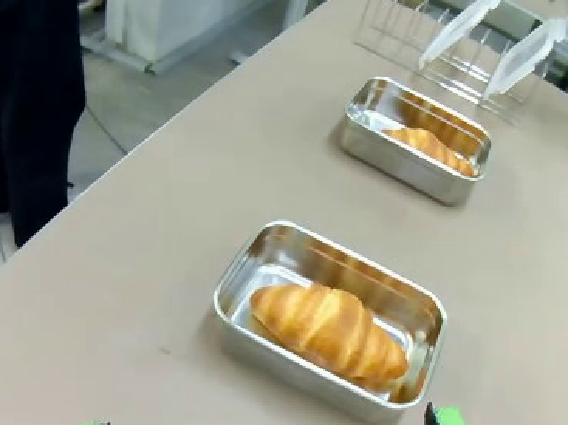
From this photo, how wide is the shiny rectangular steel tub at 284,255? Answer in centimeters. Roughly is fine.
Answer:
Approx. 13 centimeters.
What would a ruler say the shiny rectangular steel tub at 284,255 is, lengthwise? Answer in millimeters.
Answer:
Approx. 188 millimeters.
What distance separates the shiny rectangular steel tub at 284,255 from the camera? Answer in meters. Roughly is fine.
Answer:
Approx. 0.51 meters.
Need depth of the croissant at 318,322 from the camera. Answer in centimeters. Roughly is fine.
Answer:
Approx. 46 centimeters.
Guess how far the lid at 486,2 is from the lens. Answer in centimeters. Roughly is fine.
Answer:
Approx. 73 centimeters.
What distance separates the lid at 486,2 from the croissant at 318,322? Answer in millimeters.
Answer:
Approx. 600 millimeters.
